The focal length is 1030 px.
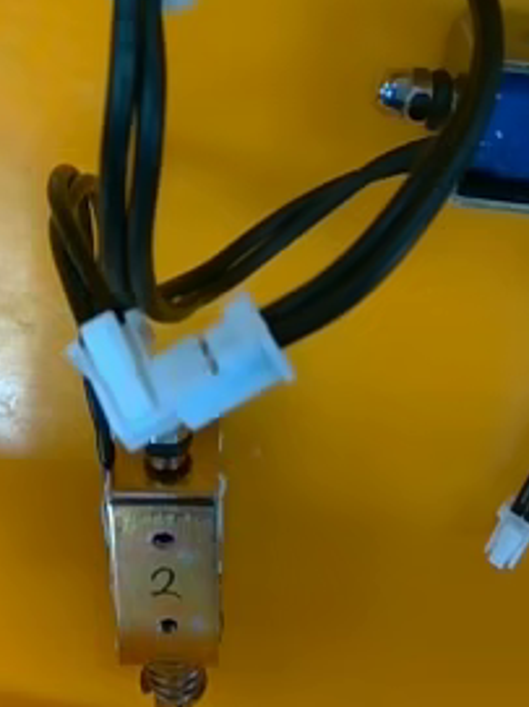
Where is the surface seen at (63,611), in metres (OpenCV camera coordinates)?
(-0.030, 0.038, 0.155)

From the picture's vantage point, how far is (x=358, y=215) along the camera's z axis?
0.116 meters

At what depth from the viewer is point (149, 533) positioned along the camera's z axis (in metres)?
0.125

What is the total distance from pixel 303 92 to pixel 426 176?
42 millimetres

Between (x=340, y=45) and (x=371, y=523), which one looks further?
(x=371, y=523)

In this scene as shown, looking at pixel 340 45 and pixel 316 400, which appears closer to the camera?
pixel 340 45

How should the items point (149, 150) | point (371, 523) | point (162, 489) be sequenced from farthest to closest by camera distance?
1. point (371, 523)
2. point (162, 489)
3. point (149, 150)

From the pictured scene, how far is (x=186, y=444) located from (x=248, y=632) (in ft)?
0.146

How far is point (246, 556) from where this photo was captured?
148 millimetres

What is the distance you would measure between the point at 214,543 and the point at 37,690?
2.26 inches

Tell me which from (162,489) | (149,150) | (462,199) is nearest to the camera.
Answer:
(149,150)

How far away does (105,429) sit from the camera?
0.127 metres

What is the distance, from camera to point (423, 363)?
0.129 meters

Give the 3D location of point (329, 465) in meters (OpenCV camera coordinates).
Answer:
(0.008, 0.015, 0.139)

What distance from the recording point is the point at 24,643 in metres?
0.159

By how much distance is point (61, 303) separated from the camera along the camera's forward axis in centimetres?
12.3

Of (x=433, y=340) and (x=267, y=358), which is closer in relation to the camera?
(x=267, y=358)

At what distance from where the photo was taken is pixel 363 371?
5.09 inches

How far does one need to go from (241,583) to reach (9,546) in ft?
0.111

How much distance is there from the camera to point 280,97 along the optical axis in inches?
4.22

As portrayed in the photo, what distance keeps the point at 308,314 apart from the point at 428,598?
0.311ft

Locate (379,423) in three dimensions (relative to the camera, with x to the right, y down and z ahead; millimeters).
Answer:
(15, 9, 134)
